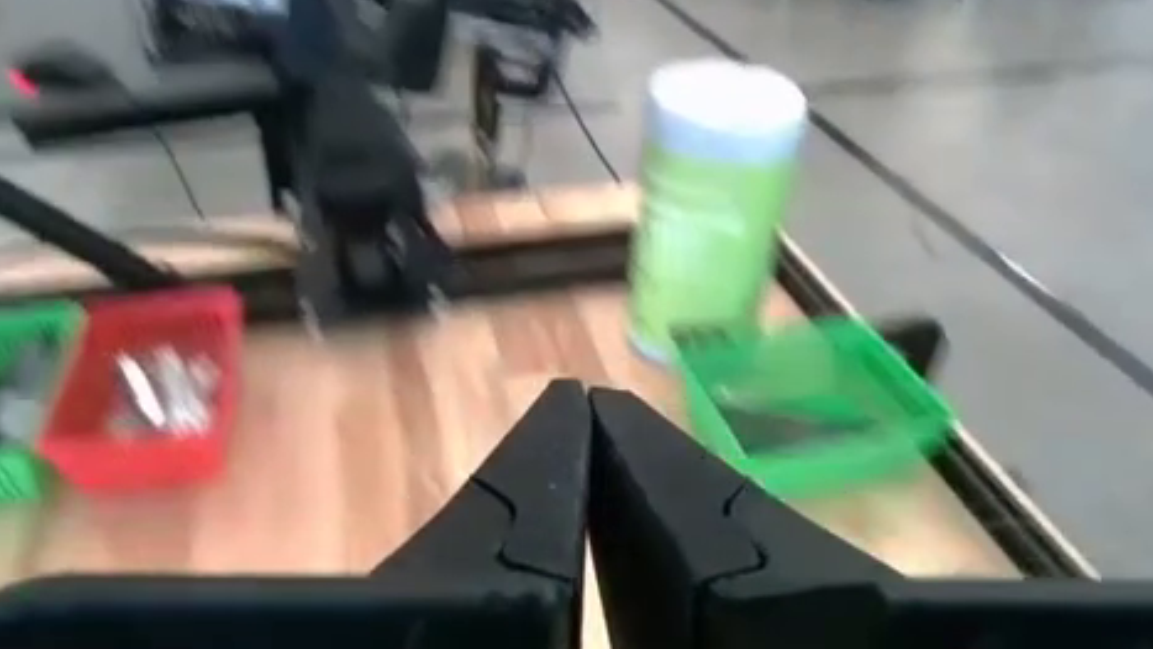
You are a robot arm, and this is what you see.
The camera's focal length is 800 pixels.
Quick check: the green basket at (818, 415) wider than 80 millimetres? Yes or no? yes
Estimate how far from the lens the green basket at (818, 415) is. No need to be exact. Say it as you would aloud. five hundred seventy-four millimetres
